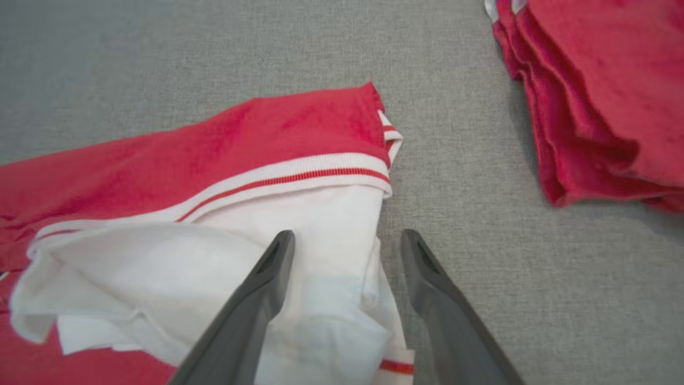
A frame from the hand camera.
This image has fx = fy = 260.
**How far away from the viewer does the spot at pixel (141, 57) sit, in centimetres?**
17.9 centimetres

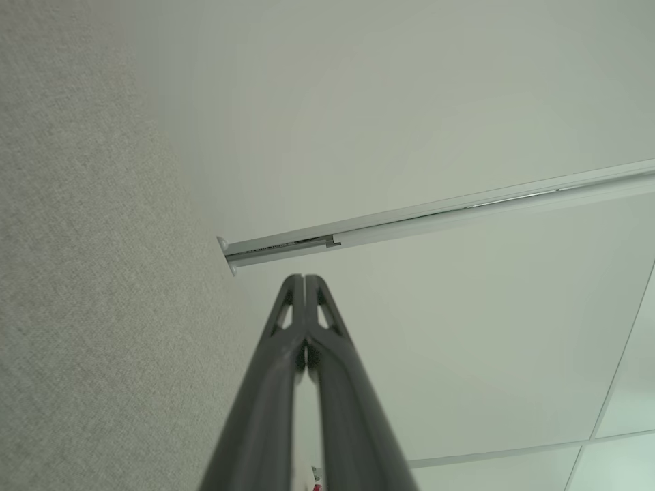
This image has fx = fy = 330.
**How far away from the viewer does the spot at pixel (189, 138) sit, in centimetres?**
67.0 centimetres

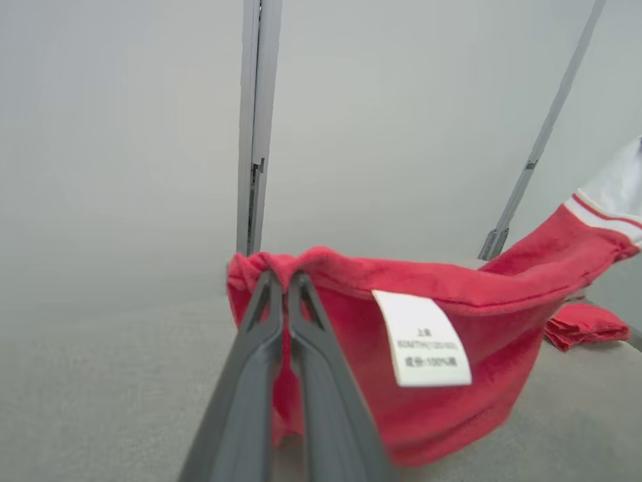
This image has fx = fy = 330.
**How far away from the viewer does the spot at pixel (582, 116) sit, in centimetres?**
118.6 centimetres

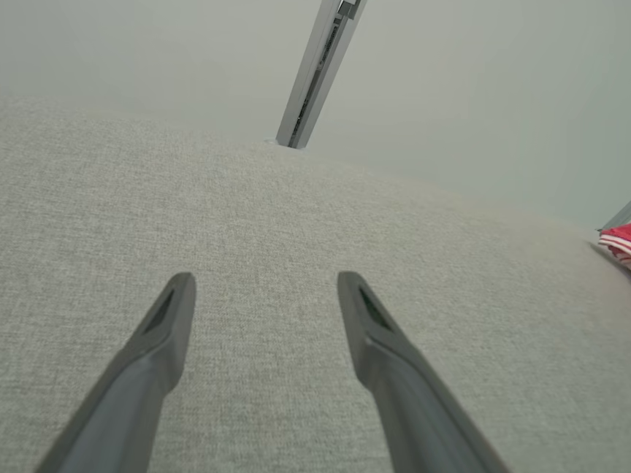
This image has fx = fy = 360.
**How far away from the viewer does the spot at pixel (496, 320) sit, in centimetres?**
23.3 centimetres

